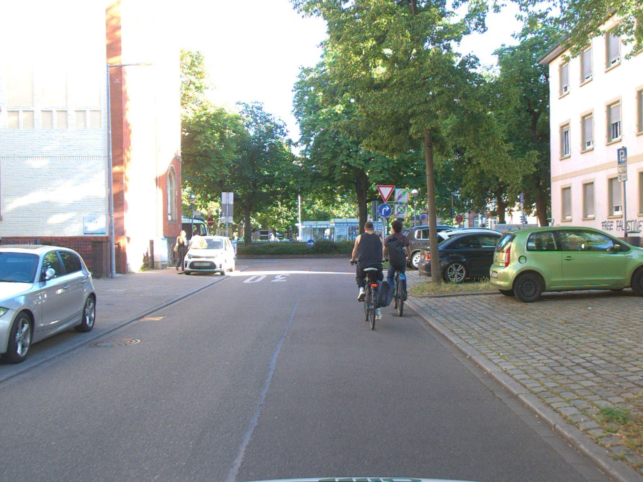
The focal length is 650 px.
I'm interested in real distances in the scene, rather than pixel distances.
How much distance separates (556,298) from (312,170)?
32.0 m

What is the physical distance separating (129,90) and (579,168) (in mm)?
20753

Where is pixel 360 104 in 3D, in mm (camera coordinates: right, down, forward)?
(954, -3208, 15902)

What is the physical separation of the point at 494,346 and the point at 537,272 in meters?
5.29

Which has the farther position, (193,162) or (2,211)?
(193,162)

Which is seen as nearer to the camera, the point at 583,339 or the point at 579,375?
the point at 579,375

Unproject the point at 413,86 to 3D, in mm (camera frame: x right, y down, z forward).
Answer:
(2131, -3402, 14959)

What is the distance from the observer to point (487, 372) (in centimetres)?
742

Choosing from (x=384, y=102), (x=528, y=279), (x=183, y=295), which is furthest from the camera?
(x=183, y=295)

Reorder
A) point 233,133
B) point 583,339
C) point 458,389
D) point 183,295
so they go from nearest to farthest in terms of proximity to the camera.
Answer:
point 458,389, point 583,339, point 183,295, point 233,133

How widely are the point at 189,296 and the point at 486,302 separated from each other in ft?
26.7

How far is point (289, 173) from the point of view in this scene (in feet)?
146

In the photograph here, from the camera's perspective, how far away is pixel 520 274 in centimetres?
1331

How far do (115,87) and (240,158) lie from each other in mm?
20216

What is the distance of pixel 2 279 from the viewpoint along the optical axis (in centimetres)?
908

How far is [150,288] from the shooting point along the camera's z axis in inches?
743

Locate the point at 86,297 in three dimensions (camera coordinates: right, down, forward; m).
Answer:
(-3.84, 0.89, 10.68)

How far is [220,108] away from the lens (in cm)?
3646

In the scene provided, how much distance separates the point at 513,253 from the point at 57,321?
8.68 m

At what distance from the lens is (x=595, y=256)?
1311cm

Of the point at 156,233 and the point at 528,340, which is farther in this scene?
the point at 156,233

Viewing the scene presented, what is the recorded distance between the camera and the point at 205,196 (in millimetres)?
48074

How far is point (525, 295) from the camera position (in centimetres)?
1316
